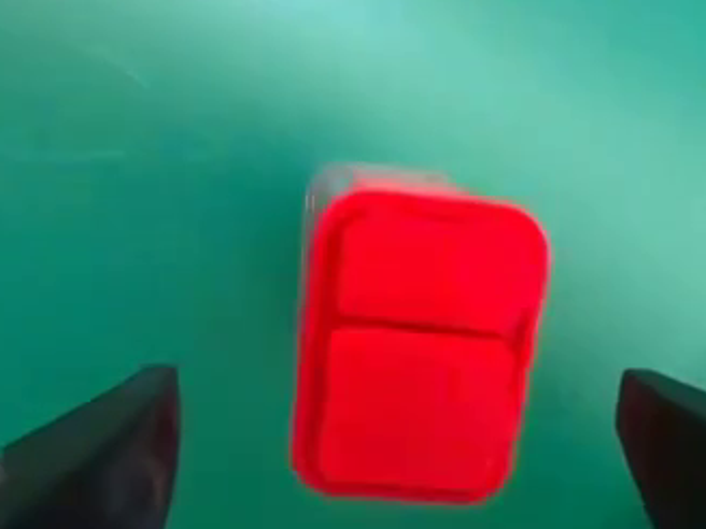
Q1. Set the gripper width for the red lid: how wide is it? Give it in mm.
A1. 47 mm.

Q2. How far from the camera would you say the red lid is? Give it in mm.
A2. 139 mm.

